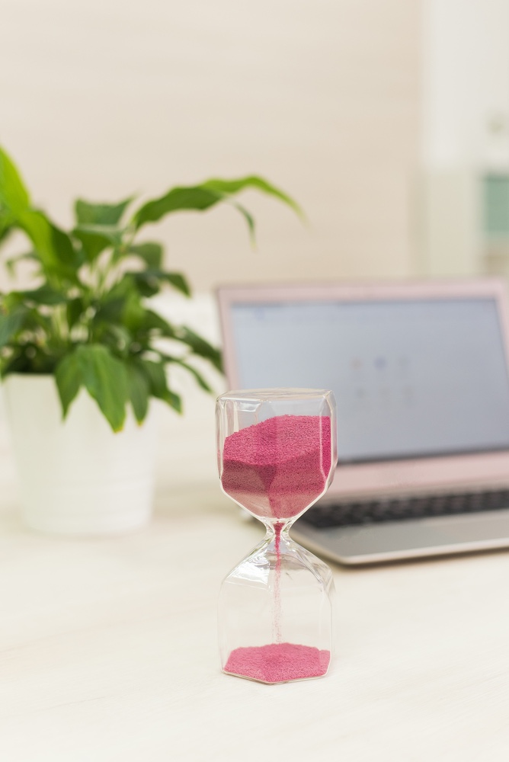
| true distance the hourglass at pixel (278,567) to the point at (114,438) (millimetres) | 271 |
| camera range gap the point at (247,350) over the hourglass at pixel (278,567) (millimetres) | 286 |
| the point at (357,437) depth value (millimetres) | 892 |
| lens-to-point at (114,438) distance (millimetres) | 854 |
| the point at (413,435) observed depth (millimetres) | 911 |
